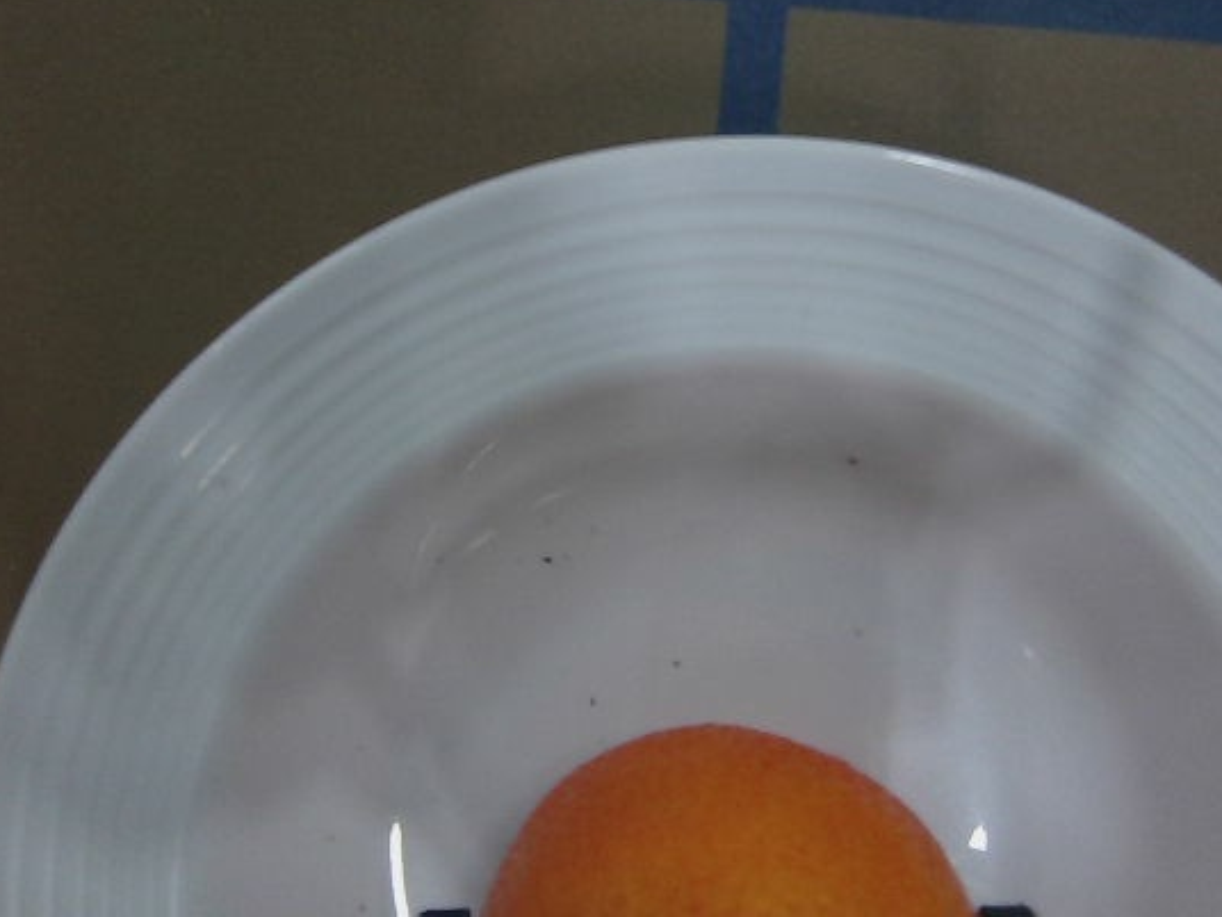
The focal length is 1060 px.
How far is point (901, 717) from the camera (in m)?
0.174
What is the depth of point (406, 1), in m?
0.179
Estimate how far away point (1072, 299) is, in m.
0.145
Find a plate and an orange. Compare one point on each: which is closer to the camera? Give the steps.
Plate: pixel (844, 448), depth ≈ 16.2 cm
Orange: pixel (714, 820), depth ≈ 13.6 cm
Compare the depths: 13.6 < 16.2
Answer: orange
